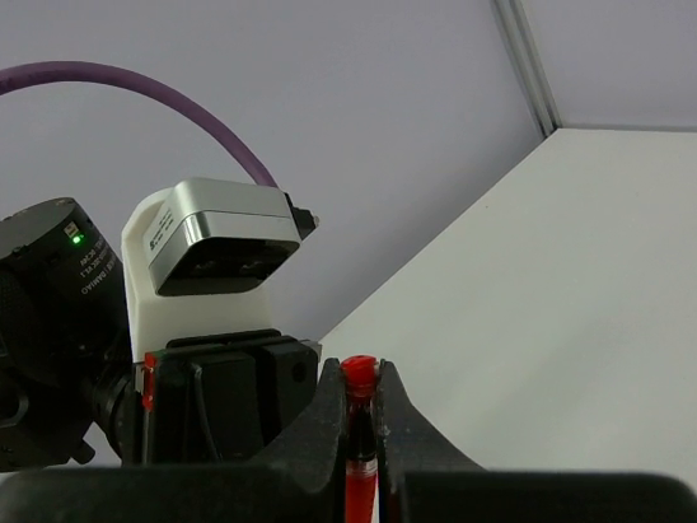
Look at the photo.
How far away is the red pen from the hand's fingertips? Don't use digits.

two centimetres

